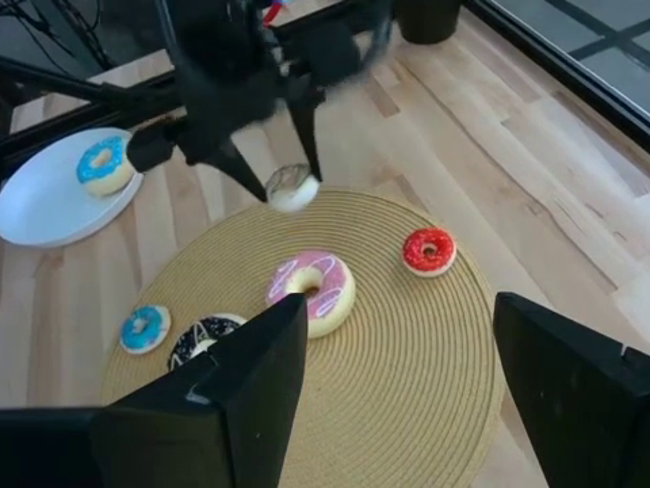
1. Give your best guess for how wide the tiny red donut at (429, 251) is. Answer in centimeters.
4.8 centimeters
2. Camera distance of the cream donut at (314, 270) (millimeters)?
405 millimeters
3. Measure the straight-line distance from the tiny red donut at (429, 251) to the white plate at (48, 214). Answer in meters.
0.478 meters
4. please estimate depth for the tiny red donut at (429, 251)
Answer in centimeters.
41.1 centimeters
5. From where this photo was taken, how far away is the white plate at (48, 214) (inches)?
21.4 inches
